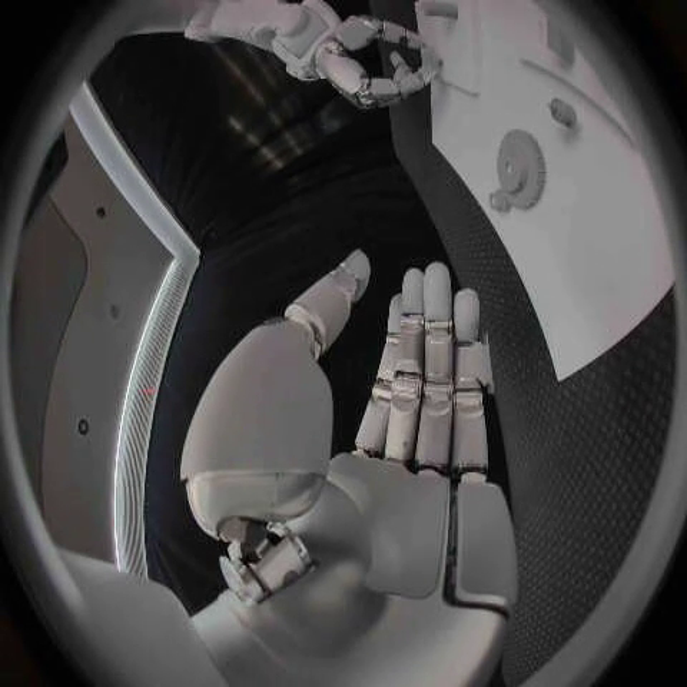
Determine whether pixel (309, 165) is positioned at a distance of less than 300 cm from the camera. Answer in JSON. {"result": true}
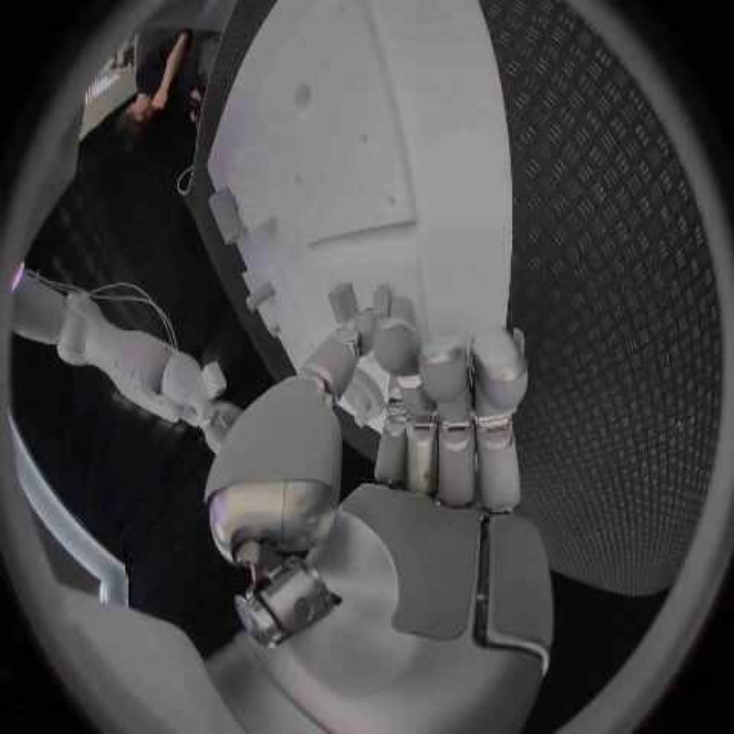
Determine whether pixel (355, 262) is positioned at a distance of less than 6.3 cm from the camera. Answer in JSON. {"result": false}
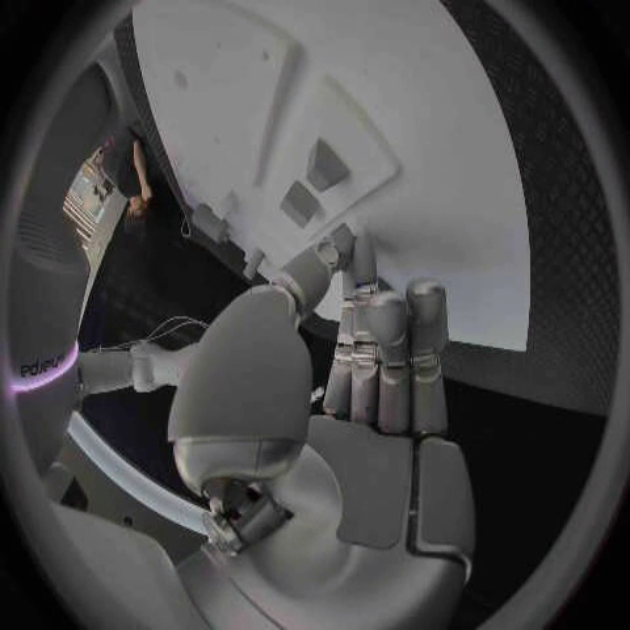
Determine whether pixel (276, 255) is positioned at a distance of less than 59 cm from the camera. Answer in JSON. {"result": true}
